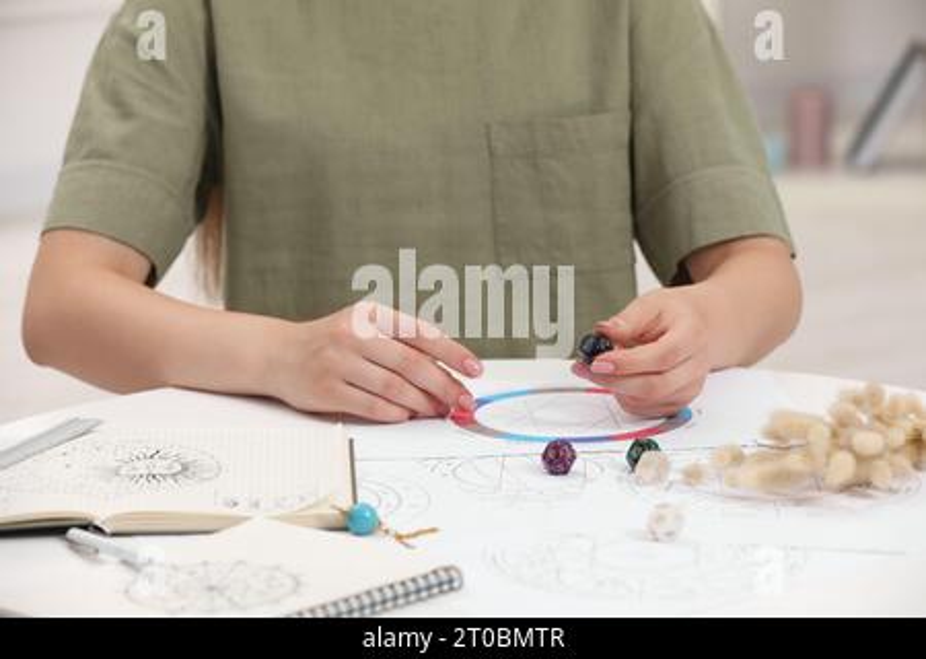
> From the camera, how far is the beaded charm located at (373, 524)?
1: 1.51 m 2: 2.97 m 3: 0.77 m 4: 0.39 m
1: 1.51 m
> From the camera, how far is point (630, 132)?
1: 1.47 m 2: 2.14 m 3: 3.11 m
2: 2.14 m
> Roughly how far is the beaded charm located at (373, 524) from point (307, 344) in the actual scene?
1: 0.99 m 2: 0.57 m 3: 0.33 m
3: 0.33 m
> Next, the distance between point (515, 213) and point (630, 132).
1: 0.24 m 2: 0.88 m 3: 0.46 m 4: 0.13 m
4: 0.13 m
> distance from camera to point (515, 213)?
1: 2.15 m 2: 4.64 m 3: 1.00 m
1: 2.15 m
